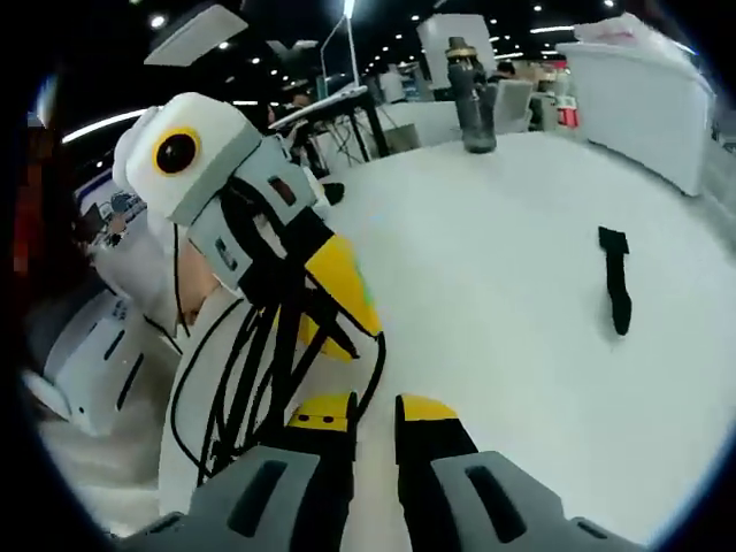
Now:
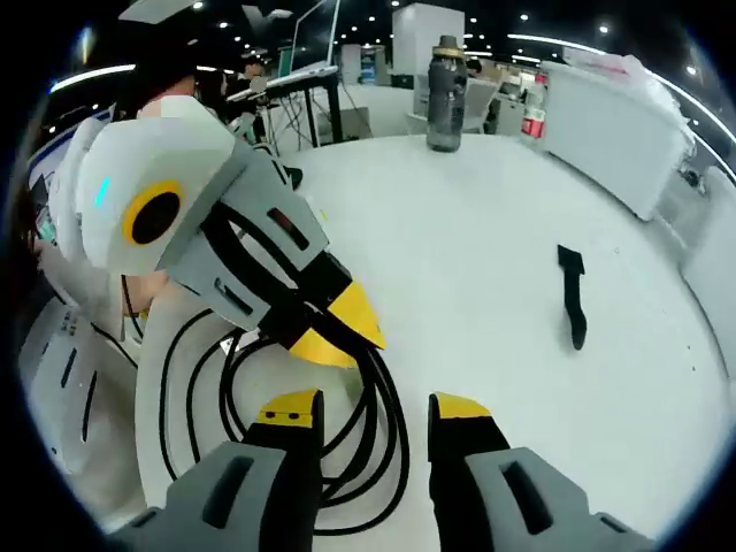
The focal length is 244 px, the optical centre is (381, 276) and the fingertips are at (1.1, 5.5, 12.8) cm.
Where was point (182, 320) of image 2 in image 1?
[220, 312]
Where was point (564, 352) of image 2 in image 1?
[605, 338]
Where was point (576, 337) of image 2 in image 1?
[620, 321]
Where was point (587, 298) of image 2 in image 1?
[633, 279]
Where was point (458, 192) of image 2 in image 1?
[493, 187]
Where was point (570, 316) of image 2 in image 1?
[613, 299]
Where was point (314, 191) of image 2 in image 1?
[355, 203]
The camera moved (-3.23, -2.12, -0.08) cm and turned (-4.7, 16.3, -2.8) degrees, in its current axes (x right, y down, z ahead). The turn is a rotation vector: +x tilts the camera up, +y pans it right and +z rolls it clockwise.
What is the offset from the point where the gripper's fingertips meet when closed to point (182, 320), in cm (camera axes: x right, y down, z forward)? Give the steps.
Same point in image 1: (220, 312)
Lens distortion: too large to triangulate
Estimated depth ≈ 17.2 cm
Right of the camera ≈ -19.0 cm
Down from the camera ≈ 4.2 cm
Offset = (right, down, depth) − fingertips = (-19.0, 4.2, 17.2) − (1.1, 5.5, 12.8) = (-20.1, -1.3, 4.4) cm
Between the fingers? no
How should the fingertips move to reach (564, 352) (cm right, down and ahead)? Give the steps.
Same point in image 1: (605, 338)
Lens distortion: too large to triangulate
Estimated depth ≈ 14.2 cm
Right of the camera ≈ 14.1 cm
Down from the camera ≈ 5.9 cm
Offset = (right, down, depth) − fingertips = (14.1, 5.9, 14.2) − (1.1, 5.5, 12.8) = (13.0, 0.4, 1.4) cm
Between the fingers? no
